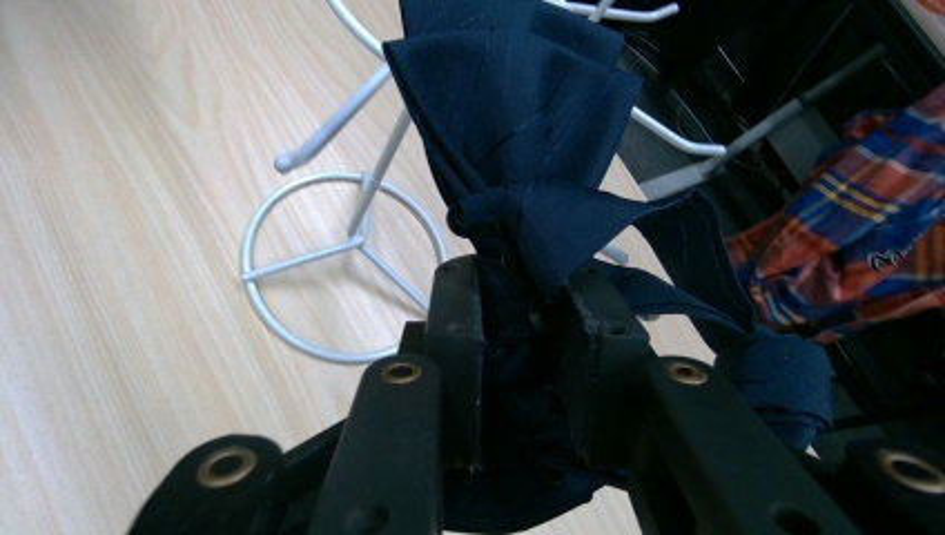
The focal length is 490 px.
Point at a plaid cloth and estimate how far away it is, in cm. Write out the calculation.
Position in the image: (856, 244)
Opposite edges: (831, 153), (882, 319)
Size in pixels = √((882 − 831)² + (319 − 153)²) = 174 px
True size ≈ 30.0 cm
Distance = focal length × true size / size in pixels = 490 × 30.0 / 174 = 84.5 cm
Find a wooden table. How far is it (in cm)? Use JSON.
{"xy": [110, 224], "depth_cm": 27.4}
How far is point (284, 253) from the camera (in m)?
0.310
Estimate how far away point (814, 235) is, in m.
0.789
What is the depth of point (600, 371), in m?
0.076
